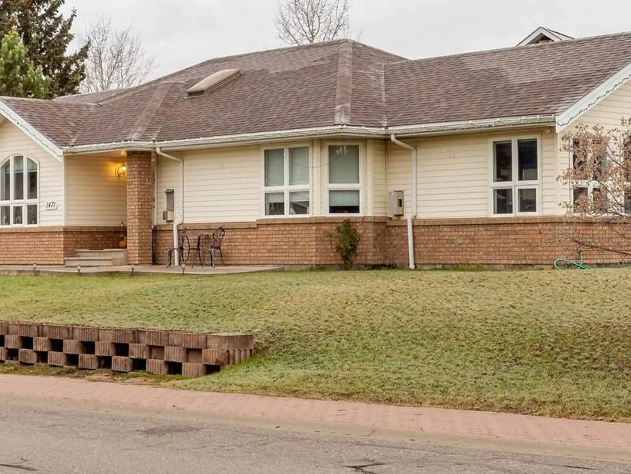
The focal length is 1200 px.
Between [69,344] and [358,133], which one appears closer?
[69,344]

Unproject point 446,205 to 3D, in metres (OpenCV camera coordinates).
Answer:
(2.80, -0.67, 25.61)

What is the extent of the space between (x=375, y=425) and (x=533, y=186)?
527 inches

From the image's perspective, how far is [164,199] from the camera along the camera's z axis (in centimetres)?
2958

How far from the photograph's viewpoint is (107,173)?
31317mm

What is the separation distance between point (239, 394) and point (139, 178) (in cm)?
1585

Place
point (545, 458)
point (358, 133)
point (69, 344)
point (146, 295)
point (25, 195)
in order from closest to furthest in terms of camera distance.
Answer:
point (545, 458)
point (69, 344)
point (146, 295)
point (358, 133)
point (25, 195)

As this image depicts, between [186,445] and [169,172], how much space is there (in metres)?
19.1

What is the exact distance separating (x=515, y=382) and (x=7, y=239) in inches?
830

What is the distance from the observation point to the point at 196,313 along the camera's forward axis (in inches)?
758

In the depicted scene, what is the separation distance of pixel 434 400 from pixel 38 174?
66.8 feet

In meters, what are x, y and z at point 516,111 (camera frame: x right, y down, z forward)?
(4.05, -2.52, 24.09)

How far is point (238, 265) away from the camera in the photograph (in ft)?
89.8

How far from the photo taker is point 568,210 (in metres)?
17.4

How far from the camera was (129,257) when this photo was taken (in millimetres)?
29542

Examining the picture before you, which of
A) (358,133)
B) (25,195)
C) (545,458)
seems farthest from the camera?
(25,195)

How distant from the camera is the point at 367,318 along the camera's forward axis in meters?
17.5

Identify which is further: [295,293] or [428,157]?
[428,157]

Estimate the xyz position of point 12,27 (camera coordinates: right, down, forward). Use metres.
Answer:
(-13.81, -9.53, 54.53)

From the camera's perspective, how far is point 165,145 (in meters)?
28.6

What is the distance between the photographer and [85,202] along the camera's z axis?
30.8m

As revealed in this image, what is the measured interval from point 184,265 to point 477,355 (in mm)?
13963
